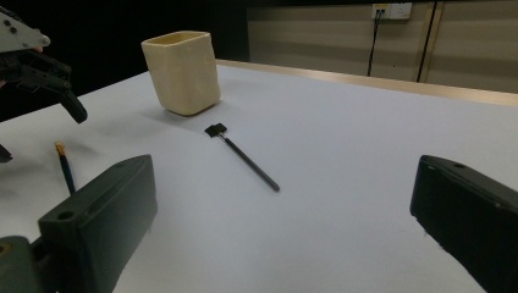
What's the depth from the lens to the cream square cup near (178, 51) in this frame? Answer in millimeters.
357
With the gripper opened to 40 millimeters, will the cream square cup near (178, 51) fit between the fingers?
No.
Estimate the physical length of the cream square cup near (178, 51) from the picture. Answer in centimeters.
13.7
